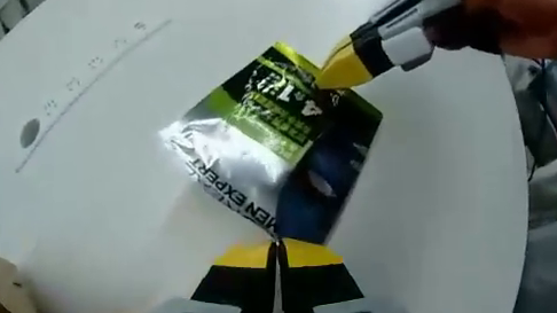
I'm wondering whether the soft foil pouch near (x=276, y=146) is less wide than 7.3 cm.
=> no
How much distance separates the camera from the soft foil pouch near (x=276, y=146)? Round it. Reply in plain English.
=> The camera's distance to the soft foil pouch near (x=276, y=146) comes out to 16 cm.
